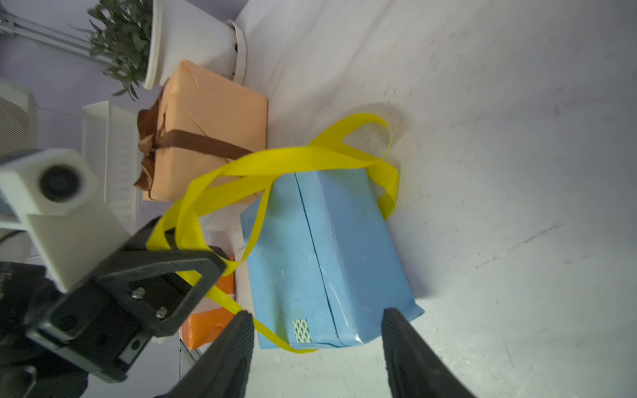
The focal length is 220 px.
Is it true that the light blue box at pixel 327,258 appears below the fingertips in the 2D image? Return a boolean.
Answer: False.
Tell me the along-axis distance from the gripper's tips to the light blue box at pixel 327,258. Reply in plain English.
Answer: Looking down the gripper's axis, the fingertips are behind the light blue box at pixel 327,258 by 6.1 cm.
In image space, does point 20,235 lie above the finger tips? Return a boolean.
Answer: True.
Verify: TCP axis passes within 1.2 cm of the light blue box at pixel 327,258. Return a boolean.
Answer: False
